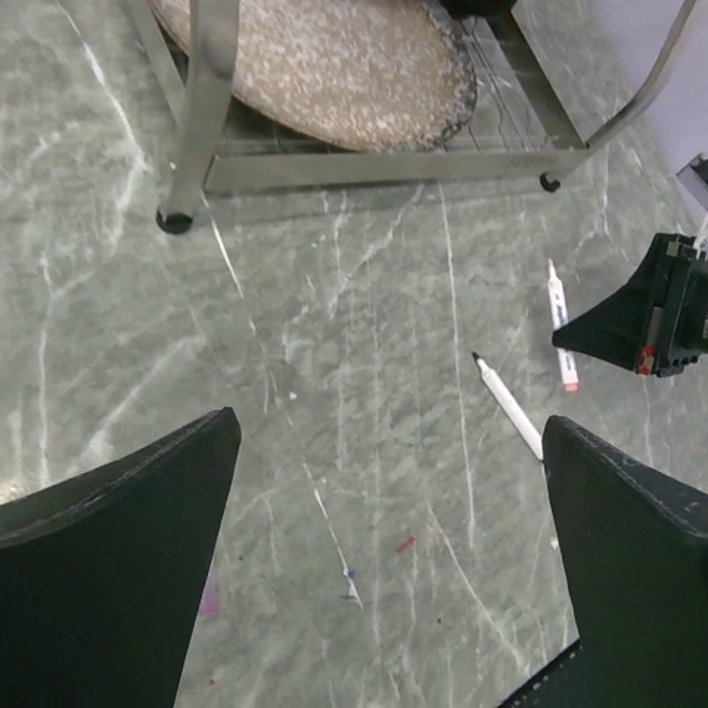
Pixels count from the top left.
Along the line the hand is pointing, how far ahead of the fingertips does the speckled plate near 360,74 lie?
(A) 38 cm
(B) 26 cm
A
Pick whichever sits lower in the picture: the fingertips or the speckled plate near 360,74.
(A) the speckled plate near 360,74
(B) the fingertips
B
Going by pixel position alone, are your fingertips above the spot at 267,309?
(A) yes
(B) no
B
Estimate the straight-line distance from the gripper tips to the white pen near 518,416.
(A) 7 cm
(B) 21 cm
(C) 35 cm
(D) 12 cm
C
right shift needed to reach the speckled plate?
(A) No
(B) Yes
A
